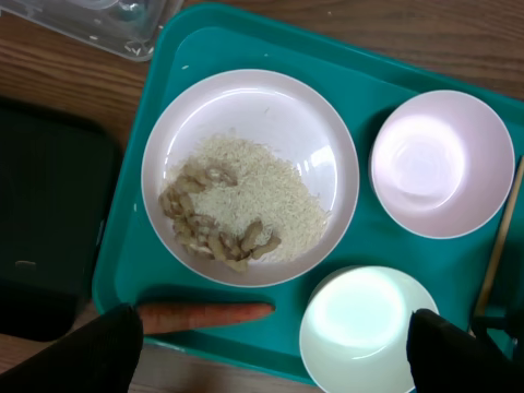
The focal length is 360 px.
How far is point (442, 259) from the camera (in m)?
0.337
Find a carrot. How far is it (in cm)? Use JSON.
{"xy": [167, 317], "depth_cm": 30.1}
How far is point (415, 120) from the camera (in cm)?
31.3
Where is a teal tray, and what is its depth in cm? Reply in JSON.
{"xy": [217, 38], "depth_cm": 31.2}
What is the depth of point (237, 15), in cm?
29.9
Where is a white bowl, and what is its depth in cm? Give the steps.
Position in the image: (257, 104)
Edges: (173, 101), (327, 255)
Size in pixels = √((327 - 173)² + (255 - 101)²) = 218 px
True size ≈ 18.6 cm
Depth = focal length × true size / size in pixels = 360 × 18.6 / 218 = 30.7 cm
